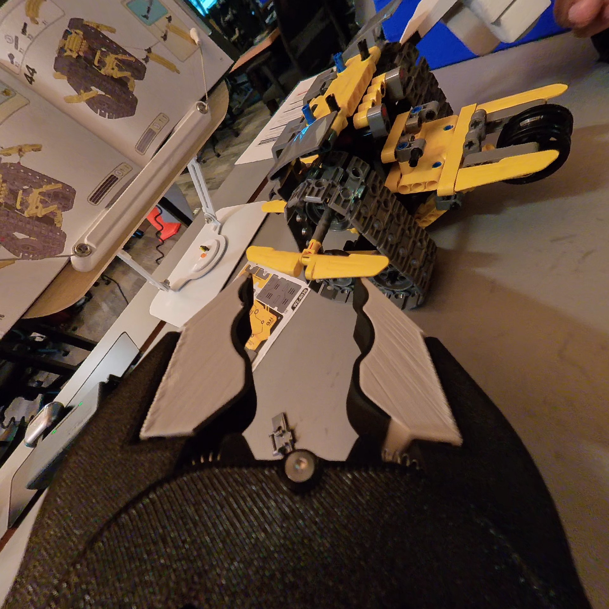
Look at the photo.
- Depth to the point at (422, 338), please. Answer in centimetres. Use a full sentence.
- The camera sees the point at (422, 338) at a depth of 9.1 centimetres.
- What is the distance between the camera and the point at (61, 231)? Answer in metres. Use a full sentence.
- In camera coordinates, the point at (61, 231) has a depth of 0.215 metres.
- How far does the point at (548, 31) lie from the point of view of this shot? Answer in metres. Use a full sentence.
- The z-distance from the camera to the point at (548, 31) is 0.251 metres.
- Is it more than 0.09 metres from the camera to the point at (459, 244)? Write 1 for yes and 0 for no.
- 1
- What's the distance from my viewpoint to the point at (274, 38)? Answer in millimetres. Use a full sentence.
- The point at (274, 38) has a depth from the camera of 1601 millimetres.
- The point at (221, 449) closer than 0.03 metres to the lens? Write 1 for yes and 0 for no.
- 0
